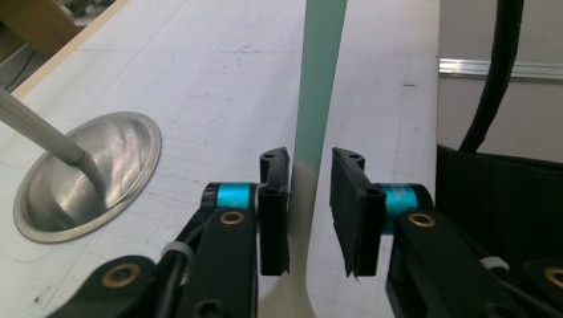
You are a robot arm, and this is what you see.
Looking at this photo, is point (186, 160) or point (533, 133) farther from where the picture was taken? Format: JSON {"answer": "point (533, 133)"}
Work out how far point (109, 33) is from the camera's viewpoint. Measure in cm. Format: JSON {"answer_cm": 45.0}
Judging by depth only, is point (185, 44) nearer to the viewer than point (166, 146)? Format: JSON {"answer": false}
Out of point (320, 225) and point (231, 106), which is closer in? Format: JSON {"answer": "point (320, 225)"}
